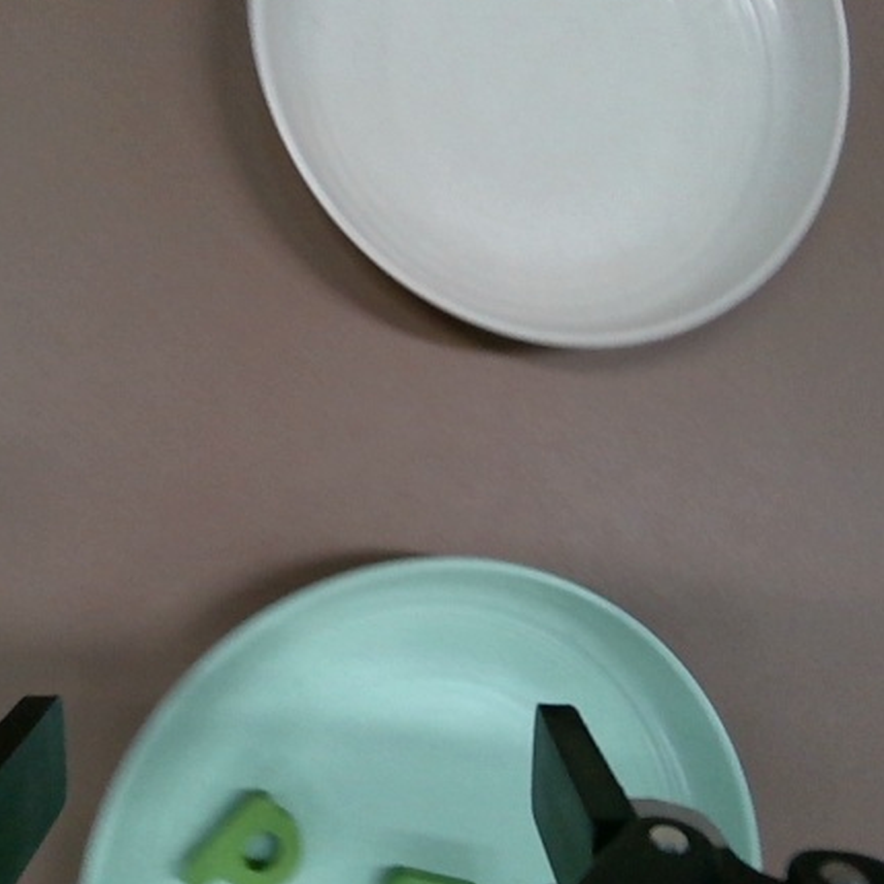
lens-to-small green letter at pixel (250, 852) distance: 0.230 m
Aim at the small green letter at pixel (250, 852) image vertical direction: Down
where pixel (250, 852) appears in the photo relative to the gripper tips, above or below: Below
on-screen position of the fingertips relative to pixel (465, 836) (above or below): Above
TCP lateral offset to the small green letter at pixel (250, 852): Left by 0.019 m
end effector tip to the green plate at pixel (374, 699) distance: 0.080 m
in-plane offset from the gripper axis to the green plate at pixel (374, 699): Right by 0.017 m / down by 0.023 m
